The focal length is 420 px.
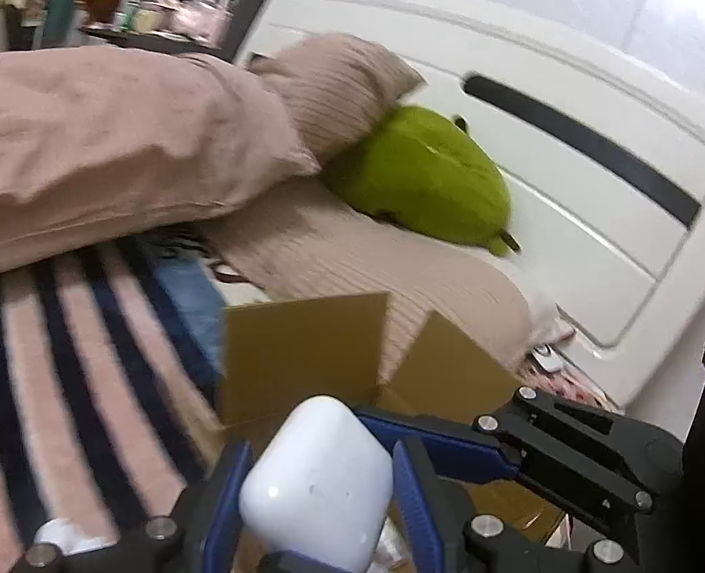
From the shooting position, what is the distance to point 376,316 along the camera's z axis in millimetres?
285

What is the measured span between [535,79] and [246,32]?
1041mm

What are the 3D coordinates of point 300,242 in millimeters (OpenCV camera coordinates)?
(-69, -60, 557)

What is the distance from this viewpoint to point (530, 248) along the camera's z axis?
0.723 meters

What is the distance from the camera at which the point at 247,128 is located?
0.501 m

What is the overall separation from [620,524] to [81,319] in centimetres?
46.8

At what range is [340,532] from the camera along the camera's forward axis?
8.9 centimetres

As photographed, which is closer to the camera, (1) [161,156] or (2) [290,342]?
(2) [290,342]

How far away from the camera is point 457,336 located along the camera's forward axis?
27.1cm

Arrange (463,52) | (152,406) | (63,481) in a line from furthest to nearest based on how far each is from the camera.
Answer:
(463,52)
(152,406)
(63,481)

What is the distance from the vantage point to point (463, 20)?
0.794m

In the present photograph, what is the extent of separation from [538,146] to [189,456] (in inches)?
29.67

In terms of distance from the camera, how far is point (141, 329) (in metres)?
0.403

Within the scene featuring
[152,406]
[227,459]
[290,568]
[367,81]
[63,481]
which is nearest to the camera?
[290,568]

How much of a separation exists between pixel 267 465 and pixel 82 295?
0.428 meters

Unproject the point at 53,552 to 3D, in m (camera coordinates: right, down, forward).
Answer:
(-0.060, 0.052, 0.055)

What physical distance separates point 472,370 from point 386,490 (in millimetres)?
171

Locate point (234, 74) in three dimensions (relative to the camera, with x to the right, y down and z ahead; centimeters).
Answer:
(-15.6, -29.9, 51.5)

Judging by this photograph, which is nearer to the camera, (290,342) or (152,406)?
(290,342)

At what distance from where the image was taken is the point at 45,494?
0.691ft

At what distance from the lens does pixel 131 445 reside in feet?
0.927

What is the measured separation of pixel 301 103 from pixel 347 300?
40.0 cm

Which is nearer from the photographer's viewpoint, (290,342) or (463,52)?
(290,342)
